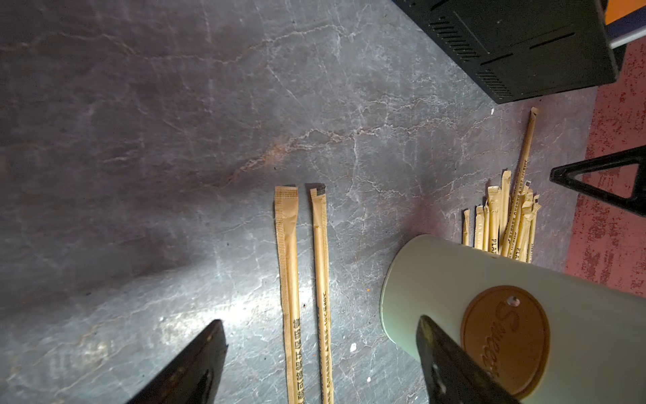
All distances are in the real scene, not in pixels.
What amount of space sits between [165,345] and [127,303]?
0.095 ft

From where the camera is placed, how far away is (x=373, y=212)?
0.185m

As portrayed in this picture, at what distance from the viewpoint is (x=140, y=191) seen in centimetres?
10.5

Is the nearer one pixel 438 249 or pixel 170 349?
pixel 170 349

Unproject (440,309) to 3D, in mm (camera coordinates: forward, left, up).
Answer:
(159, -84, -72)

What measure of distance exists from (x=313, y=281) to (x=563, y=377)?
135mm

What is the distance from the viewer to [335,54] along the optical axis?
149 mm

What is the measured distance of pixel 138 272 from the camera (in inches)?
4.25

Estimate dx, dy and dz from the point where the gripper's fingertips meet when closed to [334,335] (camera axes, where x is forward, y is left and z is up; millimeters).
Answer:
(84, -11, -49)

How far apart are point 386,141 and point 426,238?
0.317ft

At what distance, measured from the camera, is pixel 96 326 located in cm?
10.2

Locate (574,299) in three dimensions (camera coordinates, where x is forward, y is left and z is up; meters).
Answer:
(0.124, -0.139, -0.050)

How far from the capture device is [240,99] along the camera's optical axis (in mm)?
122

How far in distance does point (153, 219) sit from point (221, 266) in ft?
0.132

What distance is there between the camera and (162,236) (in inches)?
4.38

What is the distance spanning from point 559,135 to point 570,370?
457 millimetres

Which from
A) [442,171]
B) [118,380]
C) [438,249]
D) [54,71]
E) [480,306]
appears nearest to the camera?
[54,71]

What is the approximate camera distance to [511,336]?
0.126m

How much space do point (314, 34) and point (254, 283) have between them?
0.148 m

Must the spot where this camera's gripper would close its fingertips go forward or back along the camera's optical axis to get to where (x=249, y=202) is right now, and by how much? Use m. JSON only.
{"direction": "forward", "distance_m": 0.036}

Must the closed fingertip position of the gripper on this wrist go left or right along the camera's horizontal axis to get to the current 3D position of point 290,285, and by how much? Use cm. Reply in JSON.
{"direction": "left", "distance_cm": 1.9}

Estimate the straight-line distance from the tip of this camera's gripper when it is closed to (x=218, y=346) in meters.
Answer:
0.041

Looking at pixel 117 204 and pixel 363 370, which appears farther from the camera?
pixel 363 370

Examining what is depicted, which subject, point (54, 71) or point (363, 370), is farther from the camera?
point (363, 370)

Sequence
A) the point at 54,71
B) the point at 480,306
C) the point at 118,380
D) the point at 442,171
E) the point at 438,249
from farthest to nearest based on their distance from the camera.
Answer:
the point at 442,171, the point at 438,249, the point at 480,306, the point at 118,380, the point at 54,71

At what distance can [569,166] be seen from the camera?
26.0 cm

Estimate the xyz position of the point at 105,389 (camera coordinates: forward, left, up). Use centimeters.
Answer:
(10.7, 10.1, -8.4)
